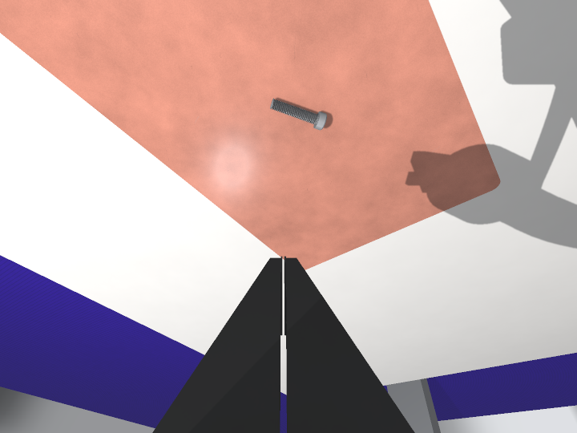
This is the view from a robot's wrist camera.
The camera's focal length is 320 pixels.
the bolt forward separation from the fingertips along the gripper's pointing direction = 19 cm
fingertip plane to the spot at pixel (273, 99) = 19 cm
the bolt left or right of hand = right
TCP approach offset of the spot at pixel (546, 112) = 19 cm
